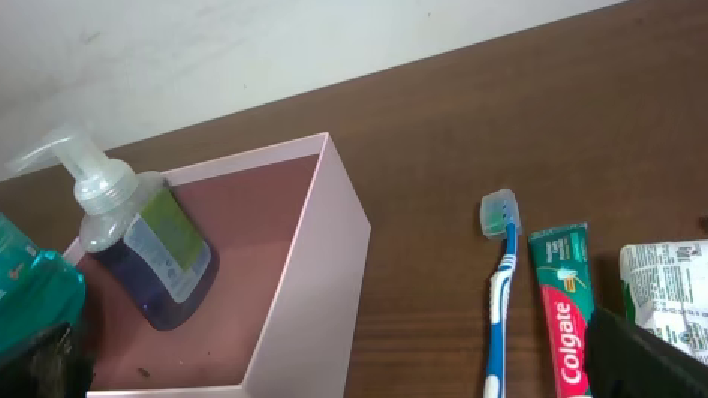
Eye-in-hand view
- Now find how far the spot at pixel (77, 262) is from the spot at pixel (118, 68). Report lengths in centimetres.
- Straight line: 43.2 centimetres.
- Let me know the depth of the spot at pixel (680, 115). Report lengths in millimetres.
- 370 millimetres or so.
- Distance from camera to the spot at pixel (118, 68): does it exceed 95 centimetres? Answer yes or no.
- No.
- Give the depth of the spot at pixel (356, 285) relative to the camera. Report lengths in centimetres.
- Roughly 33.8 centimetres from the viewpoint.
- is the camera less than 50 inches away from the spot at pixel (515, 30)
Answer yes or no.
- Yes.
